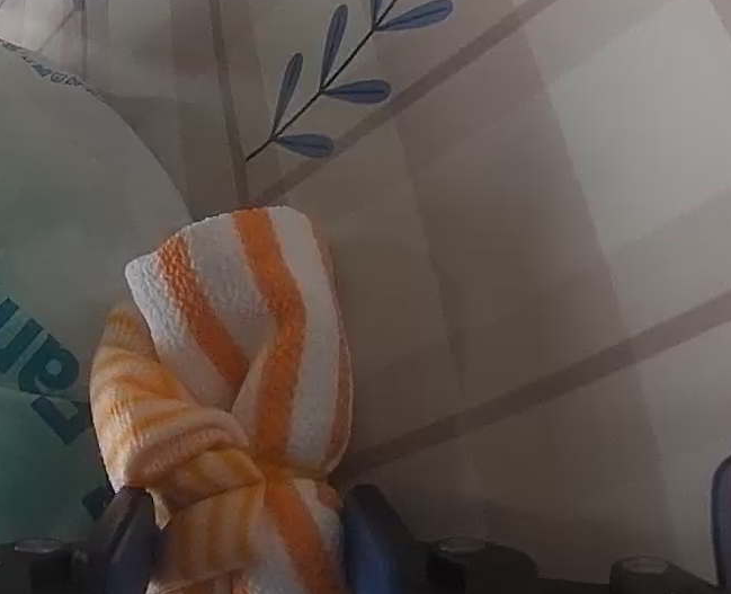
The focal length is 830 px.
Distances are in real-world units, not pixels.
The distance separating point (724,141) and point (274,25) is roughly 13.8cm.
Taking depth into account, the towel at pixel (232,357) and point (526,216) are 6.1cm apart.
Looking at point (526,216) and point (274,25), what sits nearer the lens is point (526,216).
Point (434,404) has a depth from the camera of 16.9cm.
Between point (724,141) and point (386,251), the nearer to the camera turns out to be point (724,141).
